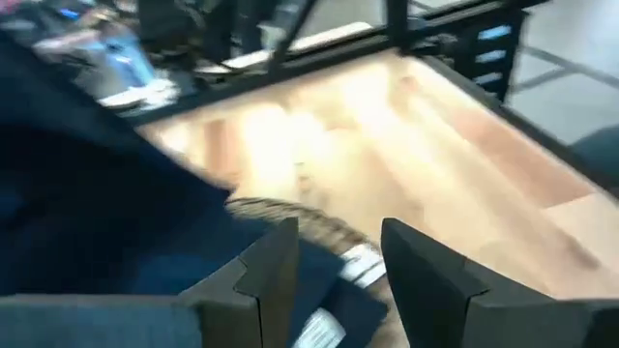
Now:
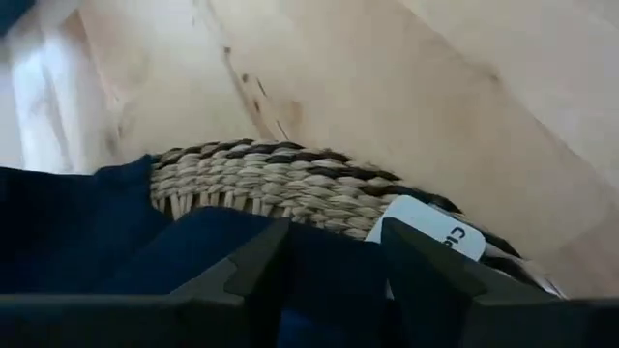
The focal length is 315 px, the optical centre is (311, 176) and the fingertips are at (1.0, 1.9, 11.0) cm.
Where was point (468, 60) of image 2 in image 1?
[407, 198]
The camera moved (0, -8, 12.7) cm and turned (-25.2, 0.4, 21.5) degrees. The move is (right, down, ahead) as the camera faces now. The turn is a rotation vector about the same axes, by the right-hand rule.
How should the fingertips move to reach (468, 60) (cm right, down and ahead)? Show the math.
In image 1: (407, 198)
Lens distortion: small
With the camera's turn undone = (407, 198) rotated by (25.2, -0.4, -21.5) degrees = (388, 16)
Parallax in x = 388 - 468 = -80 px
Pixels from centre = 388 - 311 = 77 px
Depth = (focal length × move right - pixels from centre × move ahead) / parallax = (315 × 0 - 77 × 12.7) / (-80) = (0 - 977.9) / (-80) = -977.9 / (-80) = 12.2 cm
Right of the camera ≈ 6.2 cm
Down from the camera ≈ -4.6 cm
From the fingertips = (right, down, depth) - fingertips = (6.2, -4.6, 12.2) - (1.0, 1.9, 11.0) = (5.2, -6.5, 1.2) cm
Between the fingers? no
